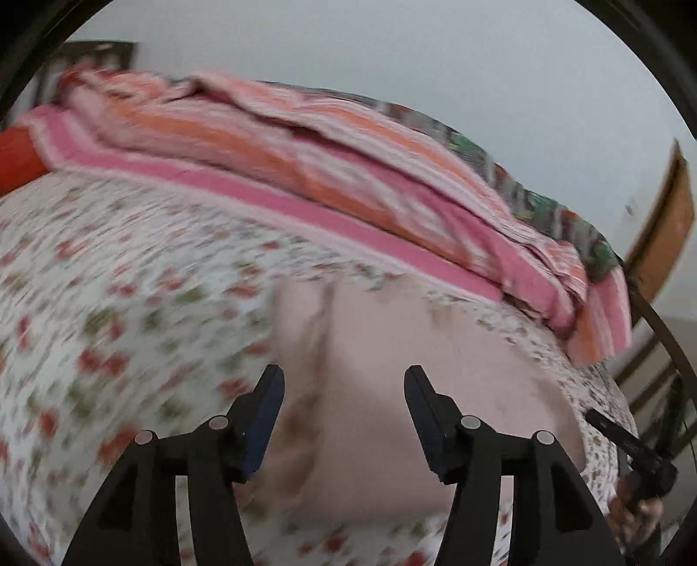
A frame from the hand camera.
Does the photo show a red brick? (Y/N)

N.

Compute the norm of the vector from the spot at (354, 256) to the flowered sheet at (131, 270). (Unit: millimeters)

303 mm.

